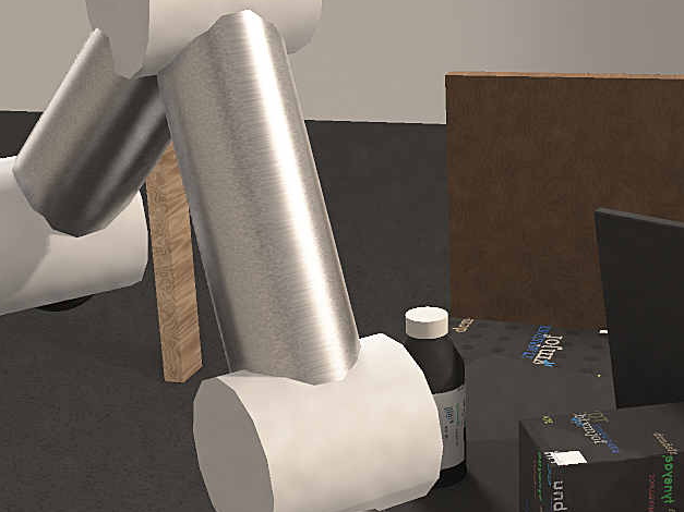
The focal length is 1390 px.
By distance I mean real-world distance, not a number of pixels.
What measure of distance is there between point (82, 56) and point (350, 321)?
0.666ft

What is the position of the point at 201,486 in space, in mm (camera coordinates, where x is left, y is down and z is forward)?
(277, 455, 2723)

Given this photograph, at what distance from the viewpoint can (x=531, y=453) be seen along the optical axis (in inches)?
35.73

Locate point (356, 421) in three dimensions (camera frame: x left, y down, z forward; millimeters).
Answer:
(-7, 81, 676)

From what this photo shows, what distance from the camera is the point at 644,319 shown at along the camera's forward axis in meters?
0.999

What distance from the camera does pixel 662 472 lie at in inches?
34.60

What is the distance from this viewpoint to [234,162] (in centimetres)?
68.4

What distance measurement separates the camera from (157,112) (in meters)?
0.732

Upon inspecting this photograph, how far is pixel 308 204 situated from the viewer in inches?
27.39

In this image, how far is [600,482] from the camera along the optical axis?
874mm

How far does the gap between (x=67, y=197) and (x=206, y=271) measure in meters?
0.106

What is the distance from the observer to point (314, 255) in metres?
0.691

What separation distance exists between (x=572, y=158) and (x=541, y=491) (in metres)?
0.509

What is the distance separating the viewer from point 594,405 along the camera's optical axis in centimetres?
112.9

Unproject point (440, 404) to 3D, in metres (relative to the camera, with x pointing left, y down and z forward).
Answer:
(-0.070, 0.106, 0.986)

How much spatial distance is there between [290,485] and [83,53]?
0.257 metres

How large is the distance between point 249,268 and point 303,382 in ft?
0.205

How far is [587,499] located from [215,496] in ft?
0.893
